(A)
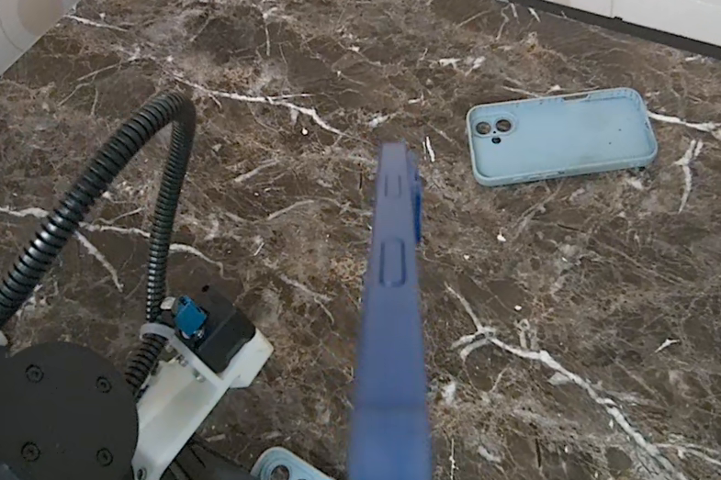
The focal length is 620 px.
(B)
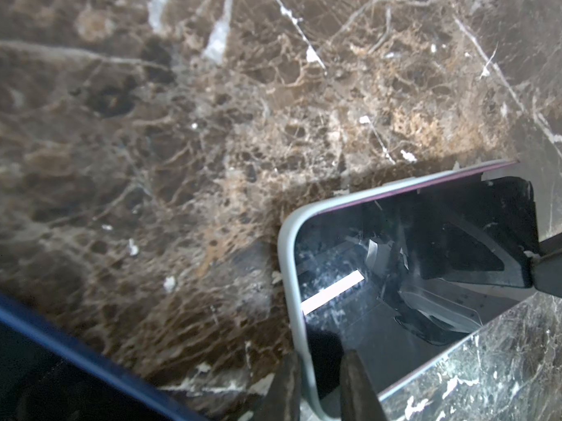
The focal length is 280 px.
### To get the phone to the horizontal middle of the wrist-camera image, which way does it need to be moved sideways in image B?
Left.

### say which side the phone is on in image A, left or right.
Right.

